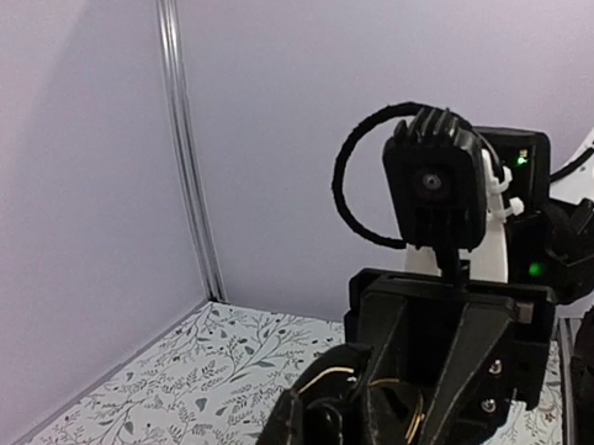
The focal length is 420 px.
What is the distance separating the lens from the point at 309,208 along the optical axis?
791mm

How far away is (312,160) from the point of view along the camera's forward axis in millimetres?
754

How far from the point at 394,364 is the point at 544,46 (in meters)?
0.57

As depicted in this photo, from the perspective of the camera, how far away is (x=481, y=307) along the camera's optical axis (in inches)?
6.28

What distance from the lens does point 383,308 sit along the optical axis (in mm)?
175

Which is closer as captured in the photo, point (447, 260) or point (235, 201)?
point (447, 260)

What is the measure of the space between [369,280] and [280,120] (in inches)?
23.30

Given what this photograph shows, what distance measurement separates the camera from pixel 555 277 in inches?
9.56

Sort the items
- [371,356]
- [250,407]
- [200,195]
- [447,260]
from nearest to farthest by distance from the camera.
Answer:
[371,356]
[447,260]
[250,407]
[200,195]

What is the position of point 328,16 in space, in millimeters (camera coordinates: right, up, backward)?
(49, 345, -647)

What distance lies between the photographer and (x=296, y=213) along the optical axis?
0.81 metres

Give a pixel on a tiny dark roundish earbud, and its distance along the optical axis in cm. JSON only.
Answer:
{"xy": [329, 434], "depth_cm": 7.6}

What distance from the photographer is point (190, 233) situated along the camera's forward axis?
91.7cm

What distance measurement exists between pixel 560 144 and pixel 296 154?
1.501 feet

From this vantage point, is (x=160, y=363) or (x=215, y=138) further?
(x=215, y=138)

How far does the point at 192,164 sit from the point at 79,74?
0.32 metres

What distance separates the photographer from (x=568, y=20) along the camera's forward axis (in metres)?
0.47

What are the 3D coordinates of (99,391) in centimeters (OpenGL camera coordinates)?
(-34.1, -29.1, -63.3)
